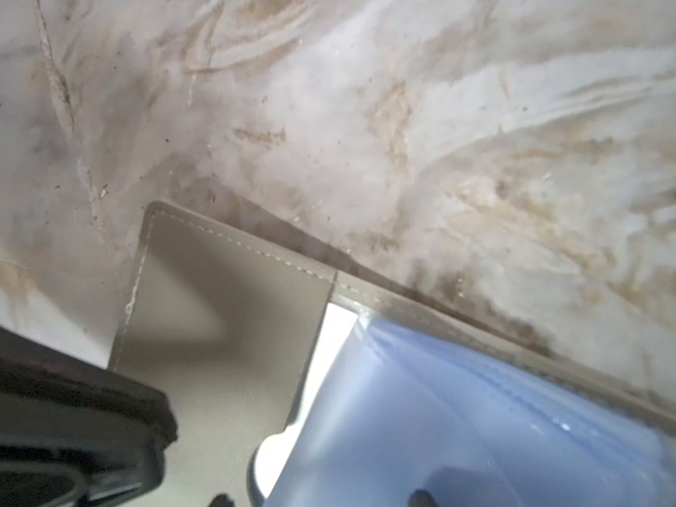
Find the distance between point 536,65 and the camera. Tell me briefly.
In this image, the depth of point 536,65 is roughly 3.7 inches.
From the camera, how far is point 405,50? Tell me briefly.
Point 405,50 has a depth from the camera of 4.2 inches.
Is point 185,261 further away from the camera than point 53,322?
no
